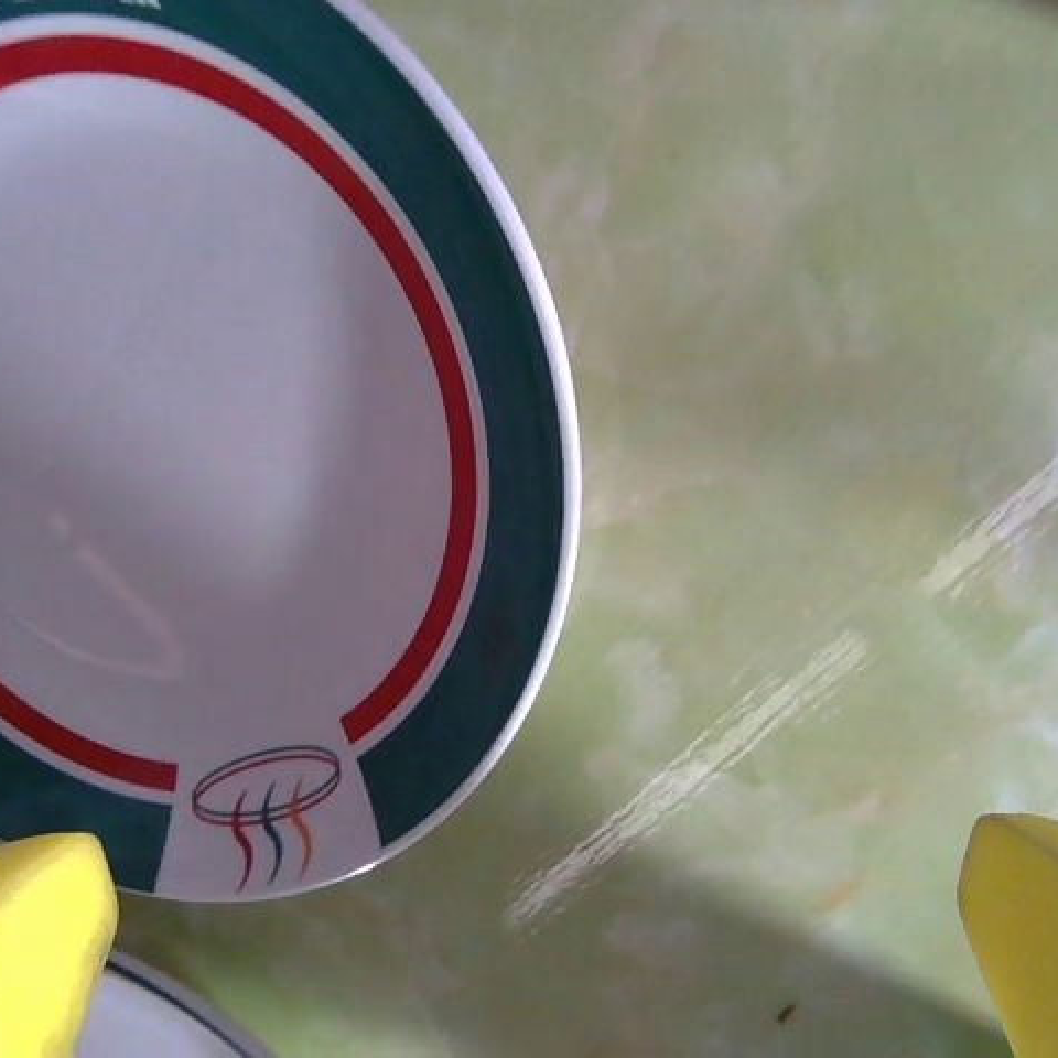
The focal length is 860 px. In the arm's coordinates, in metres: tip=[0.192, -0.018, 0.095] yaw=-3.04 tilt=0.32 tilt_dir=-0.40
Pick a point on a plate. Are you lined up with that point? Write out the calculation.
Plate: at (192, 497)
Going straight down, the gripper lands at: (649, 595)
Error right in the image ≈ -0.101 m
Error up in the image ≈ 0.017 m
Image right, in the arm's axes = (cos(yaw), sin(yaw)) = (cos(-3.04), sin(-3.04)) = (-0.995, -0.101)
Image up, in the arm's axes = (-sin(yaw), cos(yaw)) = (0.101, -0.995)
Move = error right · image right + error up · image up = -0.101 · (-0.995, -0.101) + 0.017 · (0.101, -0.995) = (0.102, -0.007) m
New position = tip + move = (0.192, -0.018) + (0.102, -0.007) = (0.294, -0.025) m
Length of the move = √(0.102² + (-0.007)²) = 0.102 m
Lined up (within 0.02 m)? 0.102 ≥ 0.02, so no
